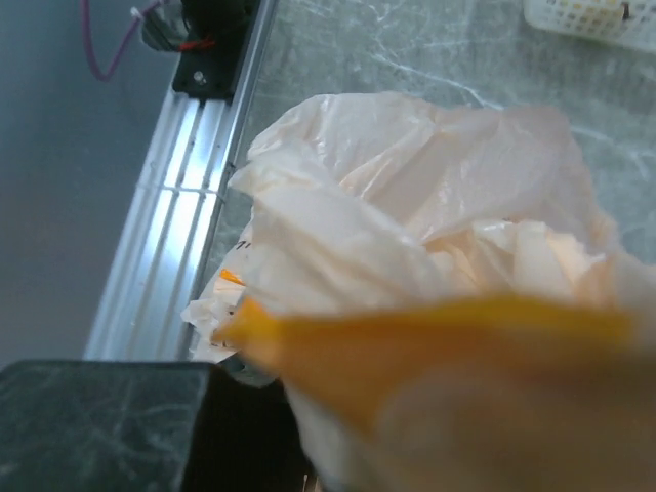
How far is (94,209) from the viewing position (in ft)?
1.34

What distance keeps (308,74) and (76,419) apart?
0.43m

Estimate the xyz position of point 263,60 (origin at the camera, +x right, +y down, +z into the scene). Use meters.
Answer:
(-0.077, -0.197, 0.432)

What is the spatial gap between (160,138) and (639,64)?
1.533 ft

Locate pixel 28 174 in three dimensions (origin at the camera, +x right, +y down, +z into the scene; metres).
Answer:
(-0.336, -0.076, 0.435)

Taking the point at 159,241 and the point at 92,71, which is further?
the point at 92,71

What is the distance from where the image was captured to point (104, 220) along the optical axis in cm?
40.5

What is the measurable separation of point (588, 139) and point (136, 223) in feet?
1.41

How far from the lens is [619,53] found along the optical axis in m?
0.37

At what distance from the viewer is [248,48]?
1.410 ft

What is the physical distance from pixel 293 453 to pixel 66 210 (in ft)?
1.48

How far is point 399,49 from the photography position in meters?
0.41

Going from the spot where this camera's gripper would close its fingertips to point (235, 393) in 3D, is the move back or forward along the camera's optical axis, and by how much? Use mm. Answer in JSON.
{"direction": "back", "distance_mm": 108}

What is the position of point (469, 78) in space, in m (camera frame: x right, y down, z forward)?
(0.129, -0.160, 0.387)

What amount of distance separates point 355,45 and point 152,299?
12.79 inches

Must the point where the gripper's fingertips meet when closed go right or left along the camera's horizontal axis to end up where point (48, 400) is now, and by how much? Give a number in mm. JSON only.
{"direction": "left", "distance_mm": 18}

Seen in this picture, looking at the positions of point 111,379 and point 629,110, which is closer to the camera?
point 111,379

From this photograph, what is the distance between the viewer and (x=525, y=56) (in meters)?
0.38

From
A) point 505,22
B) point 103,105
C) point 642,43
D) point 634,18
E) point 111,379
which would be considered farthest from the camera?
point 103,105

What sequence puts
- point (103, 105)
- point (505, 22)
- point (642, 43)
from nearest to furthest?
point (642, 43)
point (505, 22)
point (103, 105)

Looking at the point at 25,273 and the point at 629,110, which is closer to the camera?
the point at 629,110

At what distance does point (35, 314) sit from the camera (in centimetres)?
38.8

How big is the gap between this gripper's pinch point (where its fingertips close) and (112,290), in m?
0.31

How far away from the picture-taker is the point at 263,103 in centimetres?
41.7

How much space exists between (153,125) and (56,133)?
117 millimetres

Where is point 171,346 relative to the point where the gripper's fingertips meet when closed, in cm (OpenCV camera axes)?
(-14.2, 7.4, 21.0)

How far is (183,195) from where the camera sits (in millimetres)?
400
